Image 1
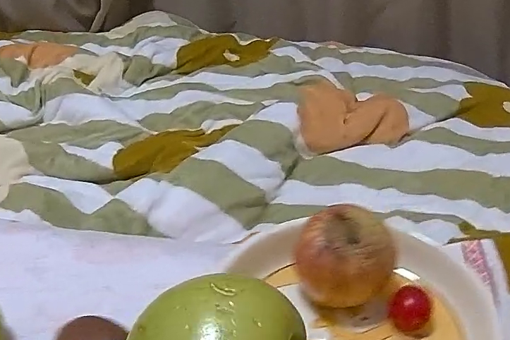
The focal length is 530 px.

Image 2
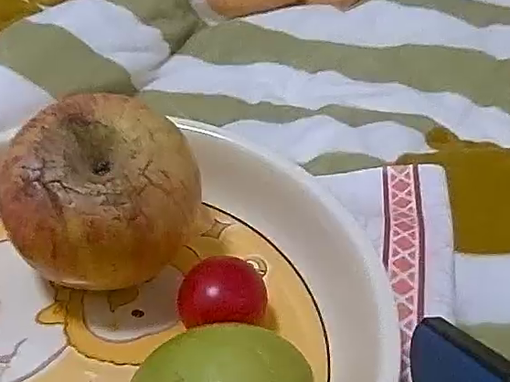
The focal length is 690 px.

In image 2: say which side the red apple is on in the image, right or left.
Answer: Left.
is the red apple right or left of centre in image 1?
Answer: Right.
